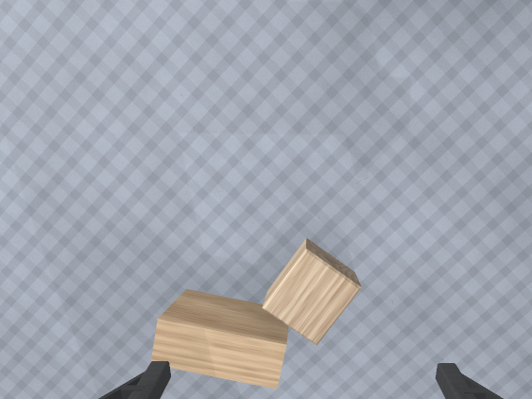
Q: Exercise: find the lateral displacement from the fingertips to pixel column 101, row 351. (in centimeters)
A: left 14
Q: Looking at this frame, should the TCP go left to align with the block at column 221, row 338? Reply YES or NO.
A: YES
Q: In the gripper's camera frame: up or down to point at pixel column 306, row 210?
A: up
Q: Give me the fingertip distance to the block at column 312, row 291. (in centimeters)
A: 6
Q: Is pixel column 475, row 321 located on the left relative to the gripper in this image? Reply YES or NO.
A: NO
